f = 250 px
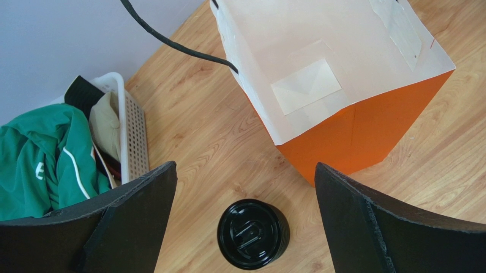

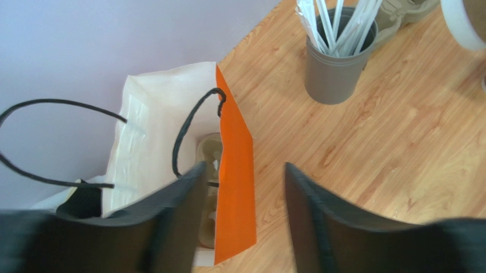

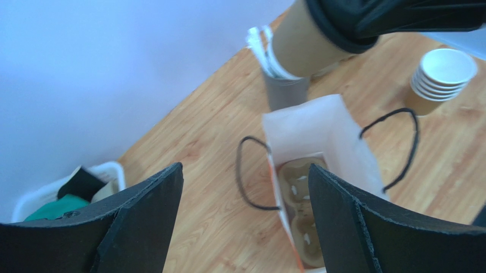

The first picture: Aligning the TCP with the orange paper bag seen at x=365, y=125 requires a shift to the right.
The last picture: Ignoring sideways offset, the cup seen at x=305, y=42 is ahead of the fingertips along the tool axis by 13.2 centimeters.
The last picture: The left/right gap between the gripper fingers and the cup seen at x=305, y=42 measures 5.4 centimeters right.
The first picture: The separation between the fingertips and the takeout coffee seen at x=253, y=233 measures 22.1 centimeters.
